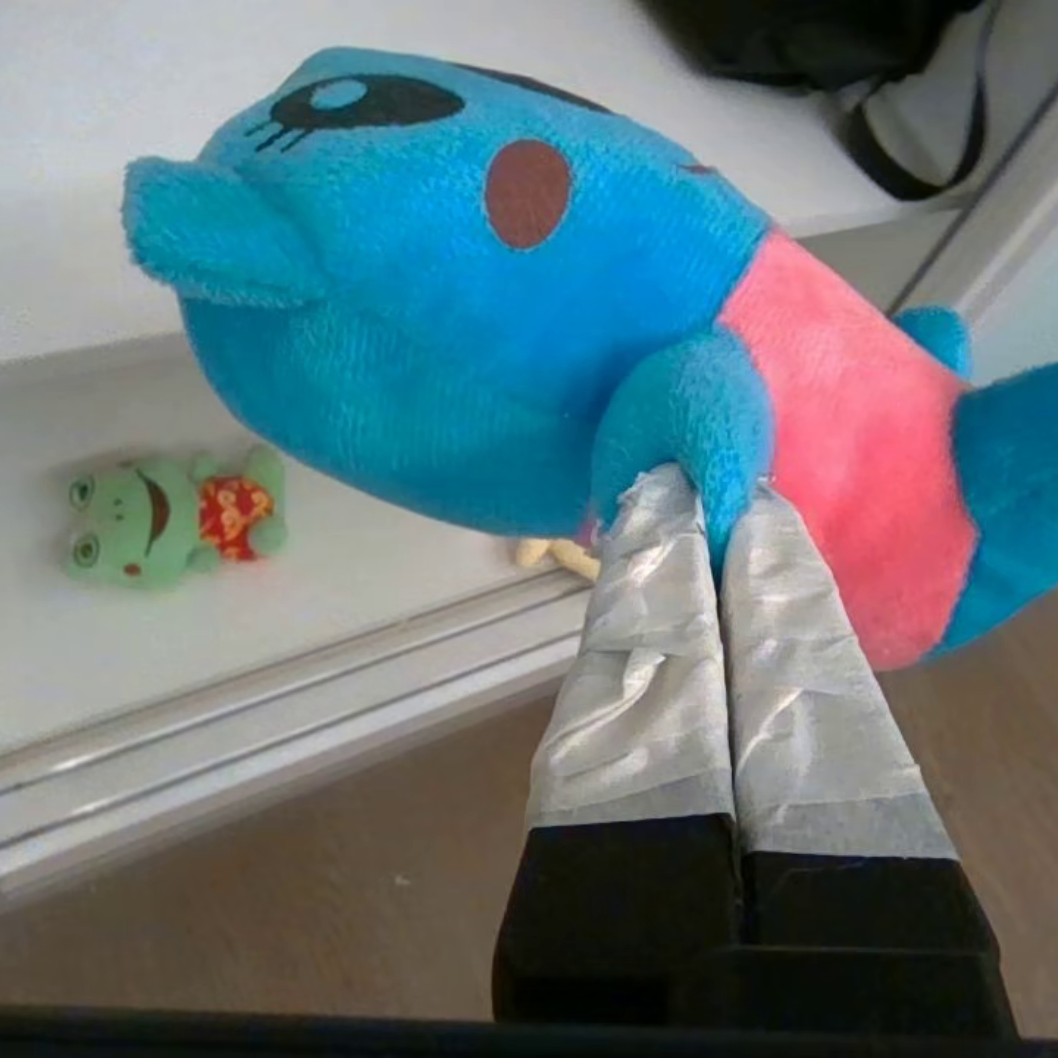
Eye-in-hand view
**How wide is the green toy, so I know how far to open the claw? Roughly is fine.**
approximately 10 centimeters

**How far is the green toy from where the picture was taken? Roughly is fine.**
approximately 83 centimeters

